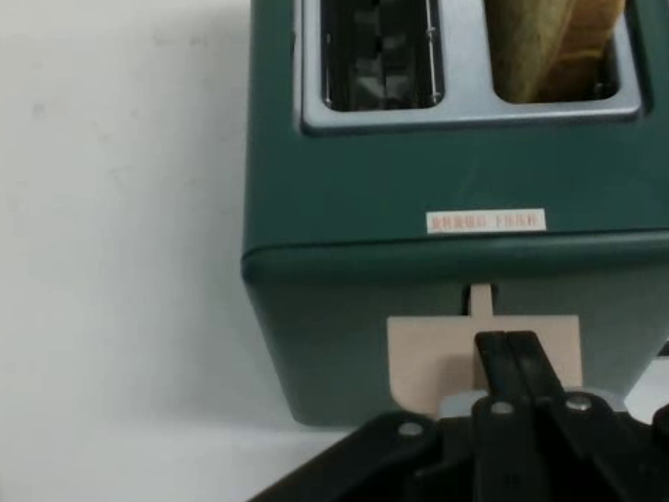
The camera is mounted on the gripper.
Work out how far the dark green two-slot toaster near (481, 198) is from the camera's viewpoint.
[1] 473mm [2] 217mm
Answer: 2
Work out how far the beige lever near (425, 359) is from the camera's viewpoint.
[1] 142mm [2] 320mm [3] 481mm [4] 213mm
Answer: 4
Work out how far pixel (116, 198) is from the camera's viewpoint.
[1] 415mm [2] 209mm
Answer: 1
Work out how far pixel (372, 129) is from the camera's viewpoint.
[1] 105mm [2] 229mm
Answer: 2
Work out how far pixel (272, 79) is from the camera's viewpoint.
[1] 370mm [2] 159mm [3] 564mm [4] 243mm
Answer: 4
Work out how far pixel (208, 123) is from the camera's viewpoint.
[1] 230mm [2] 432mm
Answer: 2
